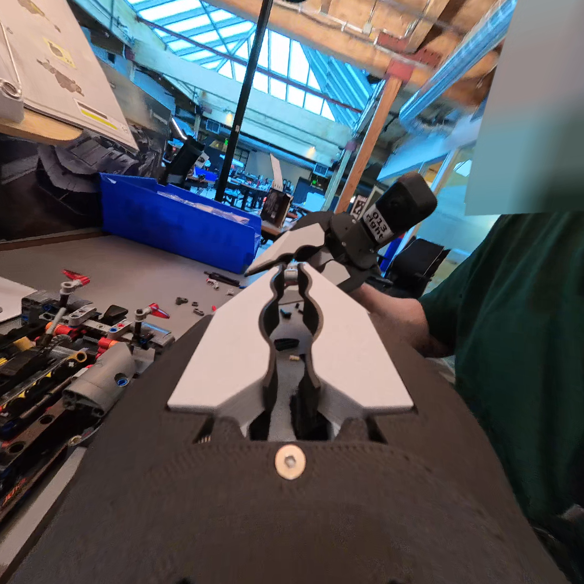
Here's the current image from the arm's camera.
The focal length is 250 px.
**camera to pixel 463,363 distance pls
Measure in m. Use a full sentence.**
Seen from the camera, pixel 463,363 lies at a depth of 0.326 m.

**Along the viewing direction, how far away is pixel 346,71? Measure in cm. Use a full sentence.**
From the lens, pixel 346,71 is about 468.3 cm away.

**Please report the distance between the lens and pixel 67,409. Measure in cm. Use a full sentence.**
The distance between the lens and pixel 67,409 is 14.3 cm.

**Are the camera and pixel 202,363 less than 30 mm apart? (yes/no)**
No.

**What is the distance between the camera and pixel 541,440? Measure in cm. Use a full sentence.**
From the lens, pixel 541,440 is about 22.1 cm away.

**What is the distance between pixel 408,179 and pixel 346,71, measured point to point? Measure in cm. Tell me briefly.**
Straight-line distance, pixel 408,179 to pixel 346,71: 613.4 cm.

